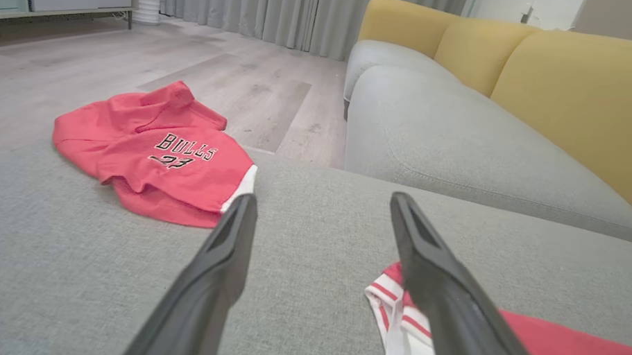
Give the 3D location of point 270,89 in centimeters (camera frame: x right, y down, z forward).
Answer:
(-26.8, -51.6, 199.9)

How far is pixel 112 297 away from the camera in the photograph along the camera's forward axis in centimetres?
20.1

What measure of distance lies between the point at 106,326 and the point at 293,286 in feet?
0.366

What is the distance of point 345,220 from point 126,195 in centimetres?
18.7

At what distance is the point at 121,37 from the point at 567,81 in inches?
101.06

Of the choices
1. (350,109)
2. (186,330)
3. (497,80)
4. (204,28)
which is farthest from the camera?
(204,28)

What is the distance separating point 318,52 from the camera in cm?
357.7

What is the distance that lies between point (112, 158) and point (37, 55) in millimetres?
1893

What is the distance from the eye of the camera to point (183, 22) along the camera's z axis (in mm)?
3423

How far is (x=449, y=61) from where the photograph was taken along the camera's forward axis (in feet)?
7.191

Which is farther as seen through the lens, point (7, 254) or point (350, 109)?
point (350, 109)

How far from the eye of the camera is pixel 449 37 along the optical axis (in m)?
2.351

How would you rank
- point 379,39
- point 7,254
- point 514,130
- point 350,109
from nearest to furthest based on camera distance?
point 7,254
point 514,130
point 350,109
point 379,39

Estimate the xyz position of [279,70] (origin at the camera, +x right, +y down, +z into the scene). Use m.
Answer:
(-0.270, -0.794, 2.514)

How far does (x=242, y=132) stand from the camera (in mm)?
1369

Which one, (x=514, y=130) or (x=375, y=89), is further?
(x=375, y=89)

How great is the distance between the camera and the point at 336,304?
0.228 meters

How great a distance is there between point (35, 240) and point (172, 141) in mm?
153

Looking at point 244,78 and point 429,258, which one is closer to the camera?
point 429,258

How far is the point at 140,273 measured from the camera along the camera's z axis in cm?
22.0

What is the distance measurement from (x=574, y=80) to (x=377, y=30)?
1848 millimetres

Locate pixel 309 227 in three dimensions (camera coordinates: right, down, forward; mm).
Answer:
(-5, 43, 297)

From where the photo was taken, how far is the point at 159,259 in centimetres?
23.3
